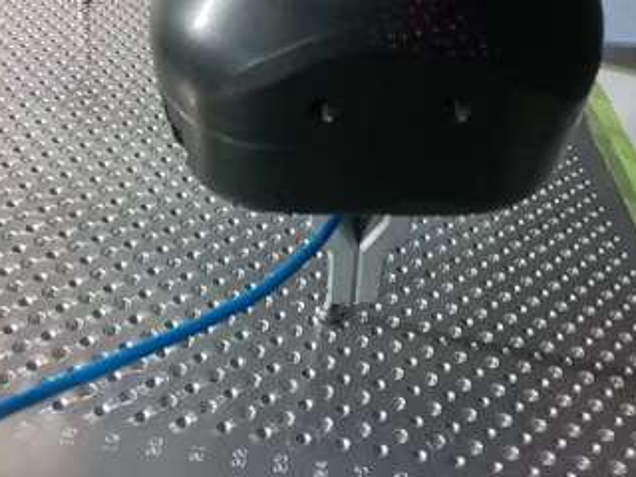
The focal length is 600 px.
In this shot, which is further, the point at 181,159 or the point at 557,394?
the point at 181,159

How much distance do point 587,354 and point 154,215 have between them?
29.6 centimetres

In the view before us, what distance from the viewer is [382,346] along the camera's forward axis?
14.03 inches

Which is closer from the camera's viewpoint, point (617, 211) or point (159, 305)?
point (159, 305)

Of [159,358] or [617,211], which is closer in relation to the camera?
[159,358]

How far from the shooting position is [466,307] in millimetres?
396

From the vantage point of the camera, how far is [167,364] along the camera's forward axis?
1.045 ft

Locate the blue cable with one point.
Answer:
[132,352]

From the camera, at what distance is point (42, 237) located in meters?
0.373

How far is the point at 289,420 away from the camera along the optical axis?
1.006 feet

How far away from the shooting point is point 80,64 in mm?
546

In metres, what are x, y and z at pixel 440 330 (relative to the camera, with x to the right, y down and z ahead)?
(0.076, 0.058, 0.375)

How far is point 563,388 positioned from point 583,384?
0.014 m

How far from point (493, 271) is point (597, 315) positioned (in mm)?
74

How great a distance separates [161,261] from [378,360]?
0.147 metres

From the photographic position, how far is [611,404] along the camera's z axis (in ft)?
1.165

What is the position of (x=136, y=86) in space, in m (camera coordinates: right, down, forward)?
(-0.160, -0.134, 0.535)

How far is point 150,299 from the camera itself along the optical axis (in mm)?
351
